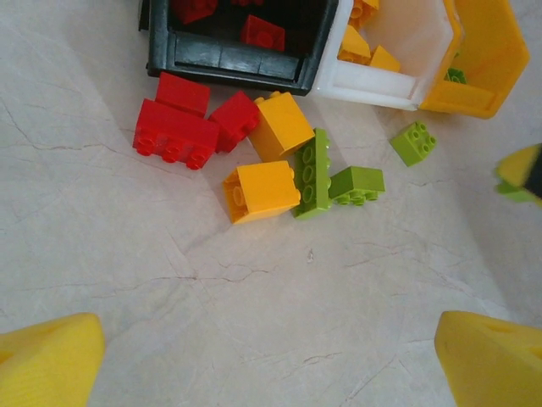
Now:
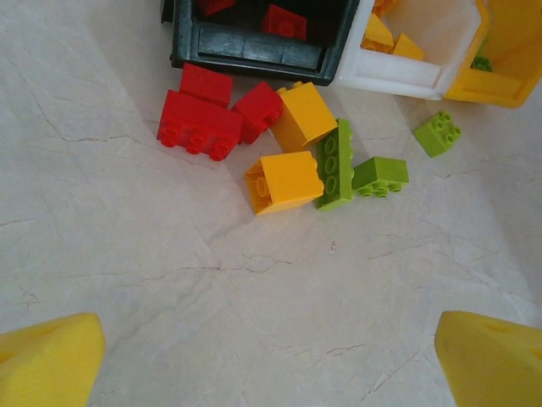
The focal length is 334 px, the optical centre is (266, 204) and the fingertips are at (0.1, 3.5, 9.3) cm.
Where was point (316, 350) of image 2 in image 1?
[292, 359]
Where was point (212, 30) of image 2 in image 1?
[188, 39]
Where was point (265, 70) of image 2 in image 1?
[243, 80]
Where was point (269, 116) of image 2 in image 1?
[246, 126]
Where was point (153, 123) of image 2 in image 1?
[129, 132]
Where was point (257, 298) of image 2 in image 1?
[234, 308]
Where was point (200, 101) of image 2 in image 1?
[176, 110]
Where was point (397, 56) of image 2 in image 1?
[374, 67]
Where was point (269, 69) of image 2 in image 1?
[247, 78]
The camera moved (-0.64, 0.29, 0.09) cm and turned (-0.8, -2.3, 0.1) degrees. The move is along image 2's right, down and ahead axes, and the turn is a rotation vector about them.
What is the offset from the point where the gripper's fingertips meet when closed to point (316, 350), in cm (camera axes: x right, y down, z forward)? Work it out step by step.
In image 1: (292, 359)
Lens distortion: small
Without the rotation = (292, 359) rotated by (0.8, 2.3, -0.1) degrees = (306, 354)
Shift in x = 306 − 316 = -10 px
Pixels from centre = 306 − 266 = 40 px
Depth = (focal length × move right − pixels from centre × move ahead) ÷ shift = (334 × (-0.64) − 40 × 0.09) ÷ (-10) = (-213.76 − 3.6) ÷ (-10) = -217.36 ÷ (-10) = 21.7 cm
Right of the camera = (x − centre x) × depth ÷ focal length = (316 − 266) × 21.7 ÷ 334 = 3.2 cm
Down from the camera = (y − centre y) × depth ÷ focal length = (350 − 204) × 21.7 ÷ 334 = 9.5 cm
From the fingertips = (right, down, depth) − fingertips = (3.2, 9.5, 21.7) − (0.1, 3.5, 9.3) = (3.1, 6.0, 12.4) cm
Is that point where the fingertips would close? no
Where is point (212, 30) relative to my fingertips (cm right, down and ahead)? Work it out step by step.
In image 1: (188, 39)
Lens distortion: small, but the shift is too small to rely on once the turn is undone
Depth ≈ 20.8 cm
Right of the camera ≈ -3.4 cm
Down from the camera ≈ -11.0 cm
From the fingertips = (right, down, depth) − fingertips = (-3.4, -11.0, 20.8) − (0.1, 3.5, 9.3) = (-3.5, -14.5, 11.5) cm
Is that point where the fingertips would close? no
